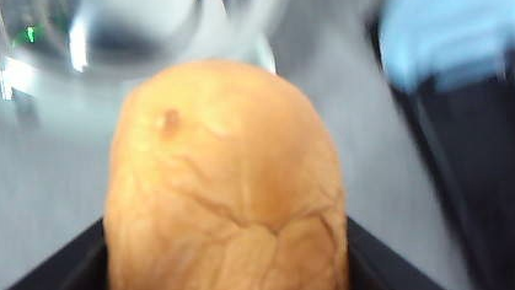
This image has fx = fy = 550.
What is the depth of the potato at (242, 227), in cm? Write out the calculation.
Real size ≈ 4.6 cm
Edges: (105, 227), (345, 227)
Apparent size = 345 - 105 = 240 px
Distance = focal length * real size / apparent size = 550 * 4.6 / 240 = 10.5 cm
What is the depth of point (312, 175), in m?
0.10
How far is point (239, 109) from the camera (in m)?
0.11
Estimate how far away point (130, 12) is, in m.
0.46
